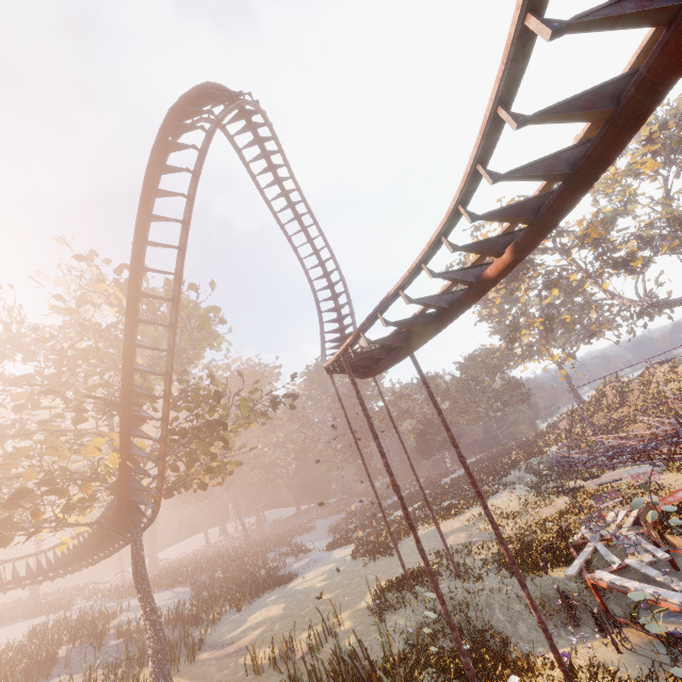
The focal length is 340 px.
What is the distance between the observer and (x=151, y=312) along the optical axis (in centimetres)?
1719

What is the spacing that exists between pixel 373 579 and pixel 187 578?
88.3ft

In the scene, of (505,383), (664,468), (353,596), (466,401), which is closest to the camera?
(353,596)

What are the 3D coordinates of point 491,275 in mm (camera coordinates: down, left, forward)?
(-1251, -2878, 6508)

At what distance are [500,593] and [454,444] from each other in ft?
24.9

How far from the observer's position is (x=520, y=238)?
227 inches

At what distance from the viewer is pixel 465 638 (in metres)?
11.8

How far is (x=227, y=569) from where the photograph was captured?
3569 cm

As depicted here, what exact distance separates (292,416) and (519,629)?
64.1 metres

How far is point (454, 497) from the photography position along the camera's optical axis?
105 ft

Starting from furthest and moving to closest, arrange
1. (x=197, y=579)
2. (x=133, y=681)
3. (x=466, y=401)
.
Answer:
(x=466, y=401) > (x=197, y=579) > (x=133, y=681)

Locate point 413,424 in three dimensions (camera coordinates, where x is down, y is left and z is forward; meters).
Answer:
(17.68, -15.43, 72.06)

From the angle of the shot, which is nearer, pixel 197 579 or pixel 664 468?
pixel 664 468

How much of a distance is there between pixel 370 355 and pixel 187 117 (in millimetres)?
11327

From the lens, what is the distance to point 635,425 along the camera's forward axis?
35938 millimetres

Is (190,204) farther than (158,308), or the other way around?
(158,308)

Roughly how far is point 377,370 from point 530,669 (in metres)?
9.27

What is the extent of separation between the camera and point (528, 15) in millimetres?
3135

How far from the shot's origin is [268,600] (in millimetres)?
23172

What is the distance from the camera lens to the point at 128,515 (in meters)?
15.5

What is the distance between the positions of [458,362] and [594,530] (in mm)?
63065

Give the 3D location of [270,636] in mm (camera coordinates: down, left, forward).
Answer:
(14471, 3468, 16688)

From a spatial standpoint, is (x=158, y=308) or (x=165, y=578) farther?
(x=165, y=578)
